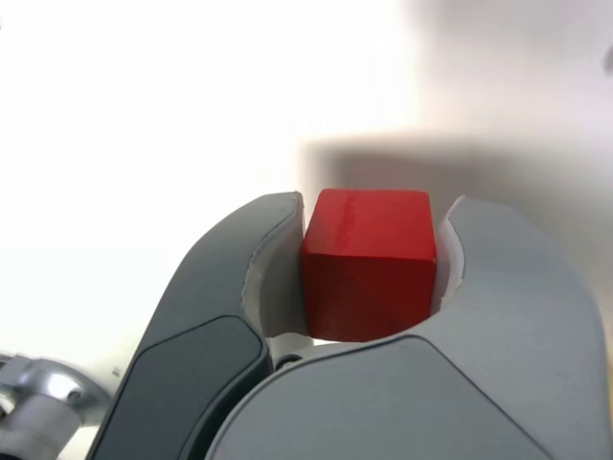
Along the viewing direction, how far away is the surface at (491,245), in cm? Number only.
8
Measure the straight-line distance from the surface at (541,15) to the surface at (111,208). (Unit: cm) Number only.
23
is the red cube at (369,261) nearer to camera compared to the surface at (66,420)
yes
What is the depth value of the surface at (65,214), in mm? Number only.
246
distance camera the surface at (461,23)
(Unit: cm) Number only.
13
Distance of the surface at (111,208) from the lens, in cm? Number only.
23
